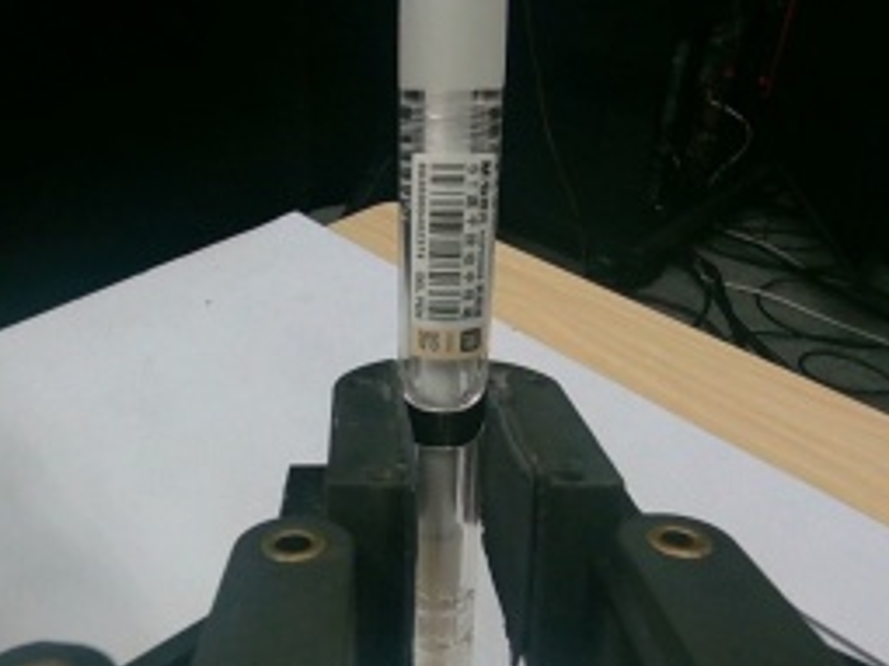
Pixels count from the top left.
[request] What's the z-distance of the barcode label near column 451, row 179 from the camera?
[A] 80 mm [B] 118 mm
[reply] A
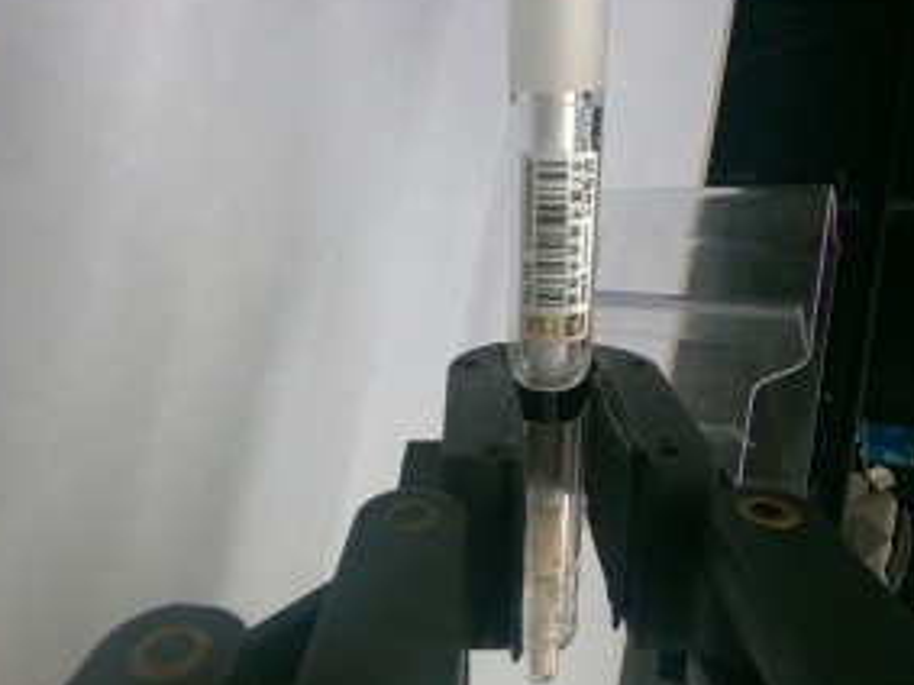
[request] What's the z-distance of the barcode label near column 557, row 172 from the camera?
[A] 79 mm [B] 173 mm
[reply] A
